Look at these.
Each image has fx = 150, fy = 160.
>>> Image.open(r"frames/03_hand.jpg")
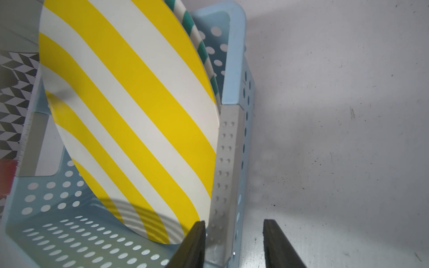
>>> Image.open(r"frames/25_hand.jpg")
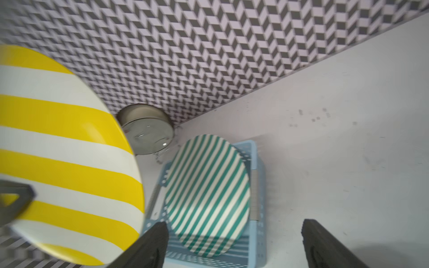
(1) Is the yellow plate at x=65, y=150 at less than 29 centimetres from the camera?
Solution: Yes
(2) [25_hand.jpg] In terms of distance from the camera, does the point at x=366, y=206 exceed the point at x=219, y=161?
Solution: No
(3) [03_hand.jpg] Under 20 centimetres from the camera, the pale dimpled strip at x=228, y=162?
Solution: Yes
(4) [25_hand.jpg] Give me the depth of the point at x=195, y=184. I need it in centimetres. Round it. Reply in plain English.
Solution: Somewhere near 36 centimetres.
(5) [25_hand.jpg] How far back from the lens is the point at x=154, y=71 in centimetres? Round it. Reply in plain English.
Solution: That's 52 centimetres.
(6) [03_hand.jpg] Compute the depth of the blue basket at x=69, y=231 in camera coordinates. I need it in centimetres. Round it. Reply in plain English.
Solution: Around 19 centimetres.
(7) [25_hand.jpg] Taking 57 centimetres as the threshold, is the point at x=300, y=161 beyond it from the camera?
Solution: No
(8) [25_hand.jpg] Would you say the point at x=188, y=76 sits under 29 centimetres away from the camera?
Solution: No
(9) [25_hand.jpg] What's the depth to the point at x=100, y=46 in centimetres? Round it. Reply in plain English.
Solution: I'd estimate 46 centimetres.
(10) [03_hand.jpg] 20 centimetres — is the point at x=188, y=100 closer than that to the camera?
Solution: Yes
